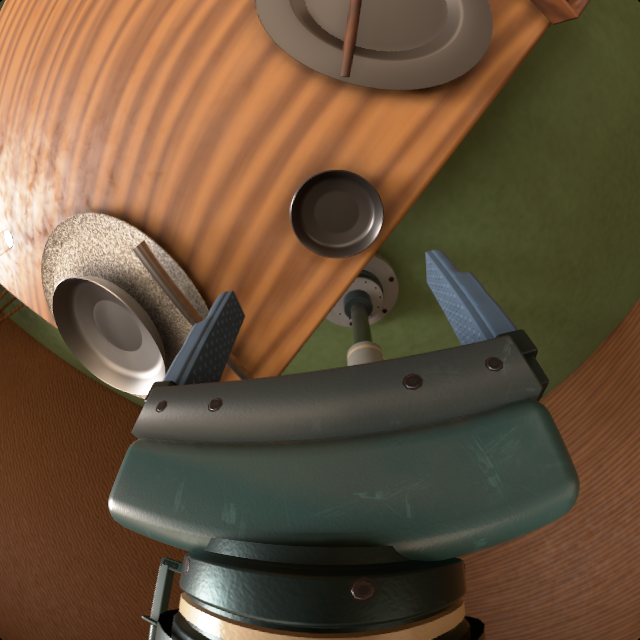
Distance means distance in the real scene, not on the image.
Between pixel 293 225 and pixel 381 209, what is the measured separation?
0.099 m

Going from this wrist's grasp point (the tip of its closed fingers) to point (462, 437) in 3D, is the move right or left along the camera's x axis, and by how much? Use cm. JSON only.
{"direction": "right", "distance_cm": 2.2}

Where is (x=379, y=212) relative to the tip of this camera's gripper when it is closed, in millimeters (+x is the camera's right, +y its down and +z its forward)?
(61, -99, 129)

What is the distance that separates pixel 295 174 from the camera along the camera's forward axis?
0.903 feet

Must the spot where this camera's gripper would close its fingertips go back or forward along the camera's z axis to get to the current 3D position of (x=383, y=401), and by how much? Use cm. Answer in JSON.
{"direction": "back", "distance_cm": 9.5}

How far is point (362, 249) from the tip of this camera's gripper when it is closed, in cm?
17.2

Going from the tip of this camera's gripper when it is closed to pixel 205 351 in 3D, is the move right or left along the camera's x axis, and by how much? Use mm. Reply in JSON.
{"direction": "left", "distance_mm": 57}

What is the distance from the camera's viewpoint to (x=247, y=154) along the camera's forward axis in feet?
0.854

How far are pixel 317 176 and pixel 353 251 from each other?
9.7cm

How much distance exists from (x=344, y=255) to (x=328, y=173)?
0.098 metres

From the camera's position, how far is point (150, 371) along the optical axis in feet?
1.488

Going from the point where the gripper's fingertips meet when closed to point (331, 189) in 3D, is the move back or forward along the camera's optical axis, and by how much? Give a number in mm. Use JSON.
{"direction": "forward", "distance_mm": 127}

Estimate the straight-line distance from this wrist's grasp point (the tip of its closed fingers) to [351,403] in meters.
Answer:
0.101

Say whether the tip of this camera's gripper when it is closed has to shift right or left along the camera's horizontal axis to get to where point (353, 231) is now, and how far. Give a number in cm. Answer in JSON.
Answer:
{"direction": "right", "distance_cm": 3.4}

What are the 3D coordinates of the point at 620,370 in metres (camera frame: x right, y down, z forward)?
(2.315, 0.389, 1.131)

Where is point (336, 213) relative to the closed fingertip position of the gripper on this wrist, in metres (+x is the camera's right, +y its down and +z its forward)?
(0.014, -0.103, 0.144)

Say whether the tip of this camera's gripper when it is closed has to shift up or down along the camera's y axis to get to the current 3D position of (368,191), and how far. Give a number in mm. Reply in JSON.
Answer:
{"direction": "up", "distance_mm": 121}

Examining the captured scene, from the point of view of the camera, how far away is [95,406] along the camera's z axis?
1.665 m

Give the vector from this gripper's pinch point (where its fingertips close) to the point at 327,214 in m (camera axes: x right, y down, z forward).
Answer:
(0.003, -0.102, 0.145)

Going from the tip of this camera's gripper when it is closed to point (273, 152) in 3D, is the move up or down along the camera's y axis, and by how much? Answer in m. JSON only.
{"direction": "up", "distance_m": 0.166}
